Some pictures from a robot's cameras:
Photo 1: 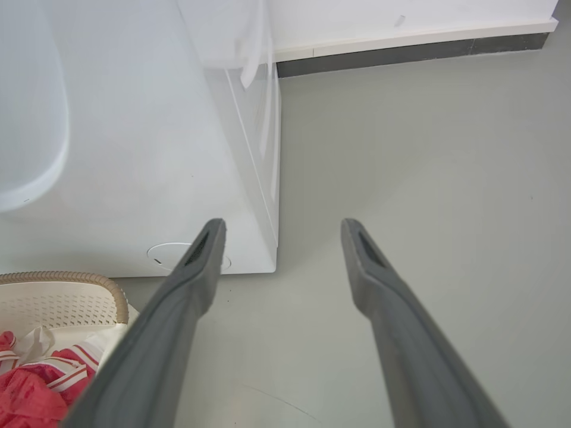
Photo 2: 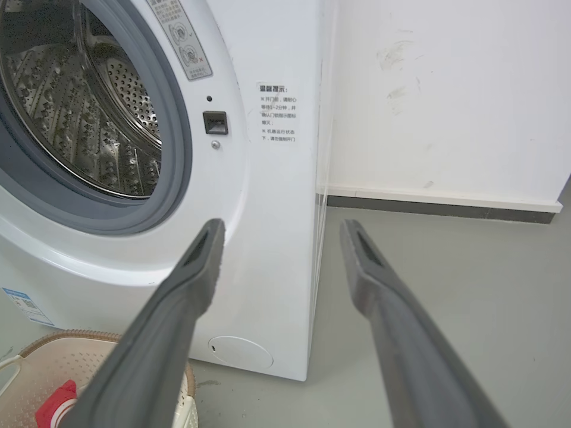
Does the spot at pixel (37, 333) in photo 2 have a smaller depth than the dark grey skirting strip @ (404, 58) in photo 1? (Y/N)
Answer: Y
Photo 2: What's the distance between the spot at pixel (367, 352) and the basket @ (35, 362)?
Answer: 58.6 cm
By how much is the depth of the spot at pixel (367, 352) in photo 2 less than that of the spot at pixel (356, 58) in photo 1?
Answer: 18.1 cm
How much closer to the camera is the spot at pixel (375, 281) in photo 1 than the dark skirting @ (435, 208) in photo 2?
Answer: 84.4 cm
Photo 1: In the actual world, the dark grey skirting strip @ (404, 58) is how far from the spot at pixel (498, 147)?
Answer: 35.2 cm
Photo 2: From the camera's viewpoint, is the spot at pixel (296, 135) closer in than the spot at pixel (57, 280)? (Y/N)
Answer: Y
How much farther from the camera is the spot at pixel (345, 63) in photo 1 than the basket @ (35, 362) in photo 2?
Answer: 33.6 cm
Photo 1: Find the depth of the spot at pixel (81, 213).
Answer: 30.9 cm
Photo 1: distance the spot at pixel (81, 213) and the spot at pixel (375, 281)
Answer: 33.7 cm
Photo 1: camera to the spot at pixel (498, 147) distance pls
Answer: 56.7 cm
